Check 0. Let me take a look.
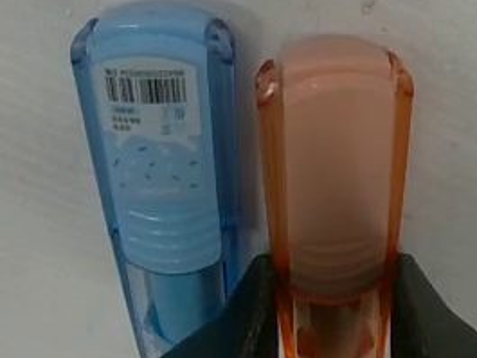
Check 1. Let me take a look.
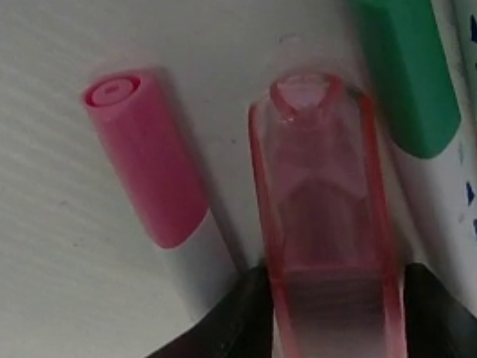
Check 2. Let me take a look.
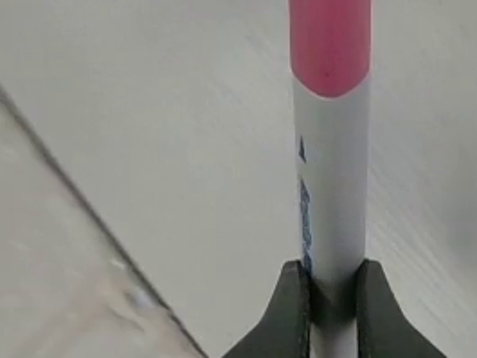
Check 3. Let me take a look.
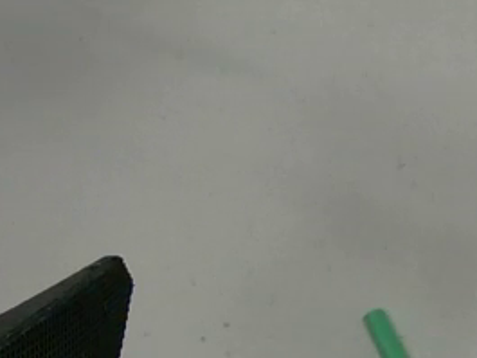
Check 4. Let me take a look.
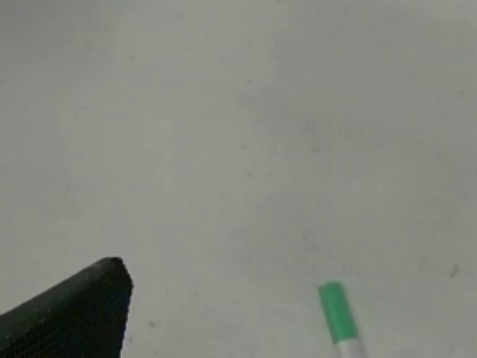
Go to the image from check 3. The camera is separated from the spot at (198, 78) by 19in.
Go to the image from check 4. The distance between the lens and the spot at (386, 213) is 14in.
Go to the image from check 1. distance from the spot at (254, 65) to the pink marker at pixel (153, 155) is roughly 1in
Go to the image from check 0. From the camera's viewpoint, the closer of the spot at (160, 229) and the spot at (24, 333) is the spot at (160, 229).
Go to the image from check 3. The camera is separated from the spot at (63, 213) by 19in.
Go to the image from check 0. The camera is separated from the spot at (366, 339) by 6in.
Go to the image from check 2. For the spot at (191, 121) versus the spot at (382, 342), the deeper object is the spot at (191, 121).
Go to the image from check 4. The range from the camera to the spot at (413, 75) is 15in.
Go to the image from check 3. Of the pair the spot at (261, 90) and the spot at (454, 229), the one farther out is the spot at (261, 90).
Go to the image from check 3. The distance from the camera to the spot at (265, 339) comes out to 15in.
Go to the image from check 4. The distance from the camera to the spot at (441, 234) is 14in.
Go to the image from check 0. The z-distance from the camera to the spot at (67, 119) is 5in.
